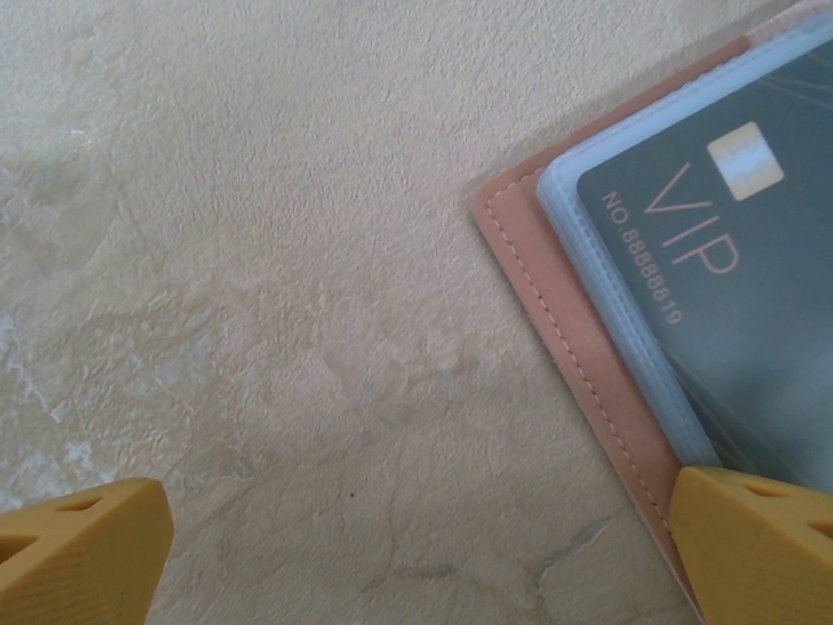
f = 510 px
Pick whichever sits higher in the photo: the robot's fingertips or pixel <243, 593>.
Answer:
the robot's fingertips
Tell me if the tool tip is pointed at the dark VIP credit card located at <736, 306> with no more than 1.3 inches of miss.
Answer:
no
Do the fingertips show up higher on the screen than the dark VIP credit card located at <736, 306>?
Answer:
no
